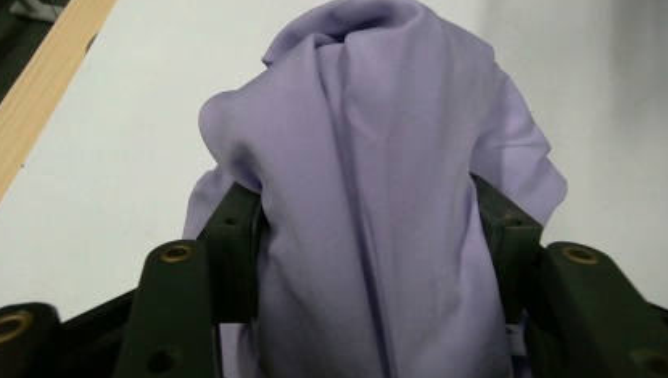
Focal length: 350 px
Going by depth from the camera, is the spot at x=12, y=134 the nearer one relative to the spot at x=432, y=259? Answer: Nope
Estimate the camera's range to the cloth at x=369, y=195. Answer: Around 2.8 inches
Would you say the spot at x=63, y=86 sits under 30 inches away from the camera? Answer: Yep
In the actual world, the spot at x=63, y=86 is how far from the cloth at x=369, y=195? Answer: Around 14.8 inches
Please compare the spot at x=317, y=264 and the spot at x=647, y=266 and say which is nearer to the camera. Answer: The spot at x=317, y=264
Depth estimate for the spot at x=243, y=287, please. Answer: Around 3.1 inches
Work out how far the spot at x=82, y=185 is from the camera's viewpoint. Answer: Around 10.5 inches
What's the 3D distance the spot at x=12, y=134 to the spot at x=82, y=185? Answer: Around 4.7 inches
